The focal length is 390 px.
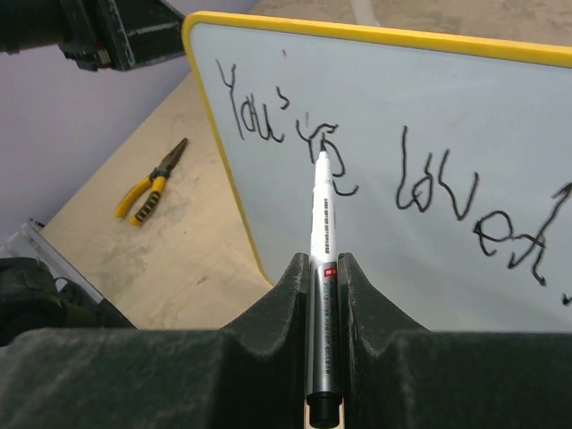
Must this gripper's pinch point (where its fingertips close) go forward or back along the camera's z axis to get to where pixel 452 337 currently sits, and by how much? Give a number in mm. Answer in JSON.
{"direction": "back", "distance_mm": 114}

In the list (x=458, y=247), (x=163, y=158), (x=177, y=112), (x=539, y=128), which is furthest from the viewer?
(x=177, y=112)

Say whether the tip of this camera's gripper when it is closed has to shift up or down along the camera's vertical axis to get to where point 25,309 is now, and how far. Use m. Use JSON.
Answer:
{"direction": "down", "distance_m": 0.064}

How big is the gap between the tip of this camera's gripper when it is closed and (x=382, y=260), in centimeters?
13.5

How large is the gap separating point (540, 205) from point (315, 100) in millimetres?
131

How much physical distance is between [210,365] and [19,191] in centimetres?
75.4

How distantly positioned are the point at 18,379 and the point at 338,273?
0.11m

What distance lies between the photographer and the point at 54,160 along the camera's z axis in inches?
26.81

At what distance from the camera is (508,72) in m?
0.14

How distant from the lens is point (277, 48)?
0.22 metres

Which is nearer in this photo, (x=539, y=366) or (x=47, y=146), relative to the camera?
(x=539, y=366)

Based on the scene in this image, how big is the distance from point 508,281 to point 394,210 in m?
0.08

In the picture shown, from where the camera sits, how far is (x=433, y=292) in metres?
0.25

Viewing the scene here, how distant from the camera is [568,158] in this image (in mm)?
147

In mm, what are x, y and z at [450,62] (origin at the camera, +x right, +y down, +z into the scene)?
(70, -65, 159)

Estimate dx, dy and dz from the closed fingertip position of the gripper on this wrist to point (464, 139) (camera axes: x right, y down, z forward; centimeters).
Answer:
(6.9, -6.3, 2.8)

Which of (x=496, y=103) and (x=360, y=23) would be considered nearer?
(x=496, y=103)

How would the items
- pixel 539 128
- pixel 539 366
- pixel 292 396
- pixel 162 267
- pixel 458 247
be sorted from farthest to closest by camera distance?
1. pixel 162 267
2. pixel 458 247
3. pixel 539 128
4. pixel 292 396
5. pixel 539 366

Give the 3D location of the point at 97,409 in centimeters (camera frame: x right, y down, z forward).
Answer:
(-1.5, 1.6, 3.3)

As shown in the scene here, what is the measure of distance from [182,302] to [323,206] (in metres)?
0.37

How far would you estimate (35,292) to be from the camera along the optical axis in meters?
0.41

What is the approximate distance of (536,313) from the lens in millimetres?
203

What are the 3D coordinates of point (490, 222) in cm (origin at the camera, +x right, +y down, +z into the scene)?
(10.6, 0.4, 19.1)

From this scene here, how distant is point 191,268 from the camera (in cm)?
51.4

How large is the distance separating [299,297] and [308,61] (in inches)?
5.95

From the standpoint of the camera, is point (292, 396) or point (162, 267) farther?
point (162, 267)

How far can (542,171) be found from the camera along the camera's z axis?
0.16 meters
